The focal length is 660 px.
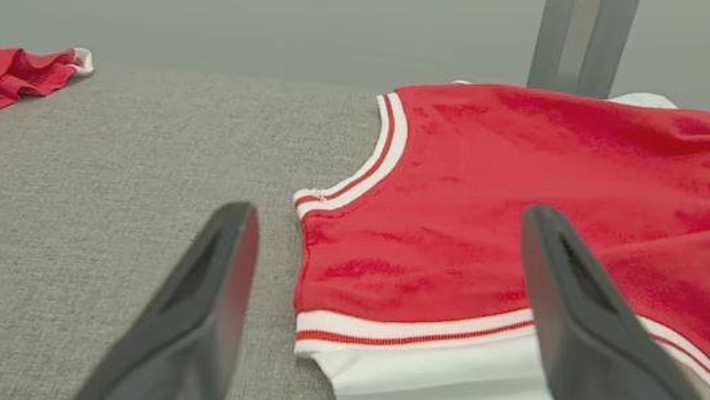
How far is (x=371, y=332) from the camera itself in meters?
0.229

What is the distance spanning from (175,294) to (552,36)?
0.708 metres

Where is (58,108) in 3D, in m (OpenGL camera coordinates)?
(-0.173, 0.054, -0.384)

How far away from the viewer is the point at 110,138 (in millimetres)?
354

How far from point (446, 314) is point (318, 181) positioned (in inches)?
4.66

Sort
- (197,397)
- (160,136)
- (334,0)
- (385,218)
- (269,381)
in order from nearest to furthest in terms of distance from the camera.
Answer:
(197,397), (269,381), (385,218), (160,136), (334,0)

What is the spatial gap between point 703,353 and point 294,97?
0.283 meters

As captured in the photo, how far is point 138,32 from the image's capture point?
0.735m

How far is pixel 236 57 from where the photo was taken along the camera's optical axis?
2.445 feet

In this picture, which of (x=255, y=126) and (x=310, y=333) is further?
(x=255, y=126)

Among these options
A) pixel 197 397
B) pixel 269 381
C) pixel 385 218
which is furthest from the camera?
pixel 385 218

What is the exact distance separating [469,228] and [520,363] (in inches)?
3.22

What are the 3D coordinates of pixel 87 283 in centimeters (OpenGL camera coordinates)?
(-10.6, -3.3, -26.0)

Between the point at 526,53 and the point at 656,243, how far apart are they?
0.530 metres

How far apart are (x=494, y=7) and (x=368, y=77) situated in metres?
0.160

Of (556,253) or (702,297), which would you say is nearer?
(556,253)

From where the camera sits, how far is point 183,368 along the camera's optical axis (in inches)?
3.05

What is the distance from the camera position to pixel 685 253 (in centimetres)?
23.8

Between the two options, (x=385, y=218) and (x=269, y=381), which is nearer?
(x=269, y=381)

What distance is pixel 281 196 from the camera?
316 mm

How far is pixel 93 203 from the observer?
0.996 feet

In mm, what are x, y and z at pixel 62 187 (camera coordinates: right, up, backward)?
(-140, 6, -314)

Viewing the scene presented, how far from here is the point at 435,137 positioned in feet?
1.220
